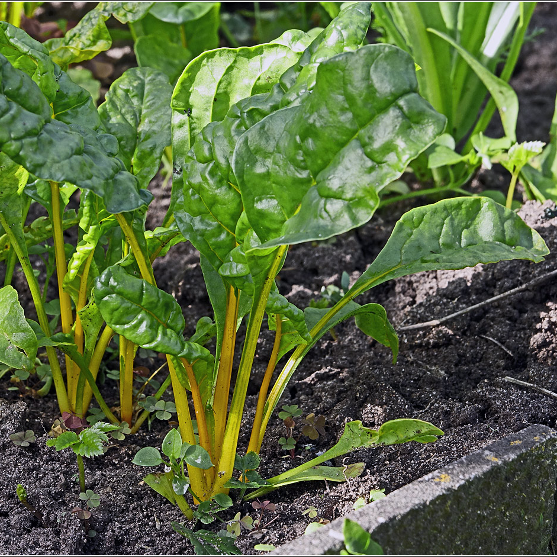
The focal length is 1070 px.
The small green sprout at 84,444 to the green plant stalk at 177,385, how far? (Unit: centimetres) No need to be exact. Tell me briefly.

I'd say 8 centimetres.

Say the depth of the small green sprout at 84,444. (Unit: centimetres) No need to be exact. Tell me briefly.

Its depth is about 76 centimetres.

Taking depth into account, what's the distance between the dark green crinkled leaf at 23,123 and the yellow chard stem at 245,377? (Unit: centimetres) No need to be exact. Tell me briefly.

I'd say 25 centimetres.

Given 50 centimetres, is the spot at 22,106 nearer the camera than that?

no

